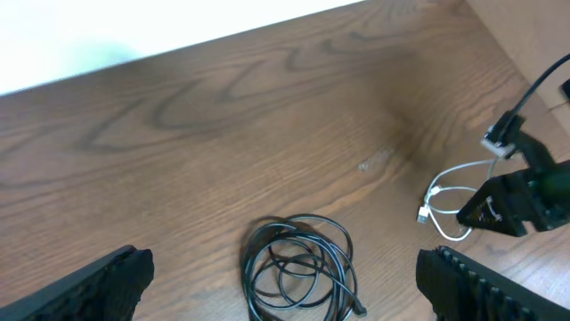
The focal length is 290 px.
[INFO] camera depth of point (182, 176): 398 millimetres
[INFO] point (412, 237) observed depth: 466 millimetres
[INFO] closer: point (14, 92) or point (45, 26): point (45, 26)
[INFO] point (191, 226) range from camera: 380 millimetres
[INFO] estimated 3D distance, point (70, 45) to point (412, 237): 554 millimetres
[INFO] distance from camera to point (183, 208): 385 millimetres
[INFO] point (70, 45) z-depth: 356 millimetres
